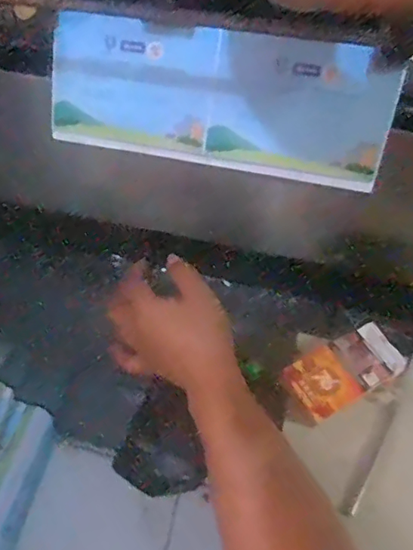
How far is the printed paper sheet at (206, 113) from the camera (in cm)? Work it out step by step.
Endpoints: (53, 66), (391, 124)
True span ≈ 30.8 cm
Apparent span = √((391 - 53)² + (124 - 66)²) = 343 px
Focal length ≈ 510 px
Depth = focal length · true span / apparent span = 510 · 30.8 / 343 = 45.8 cm
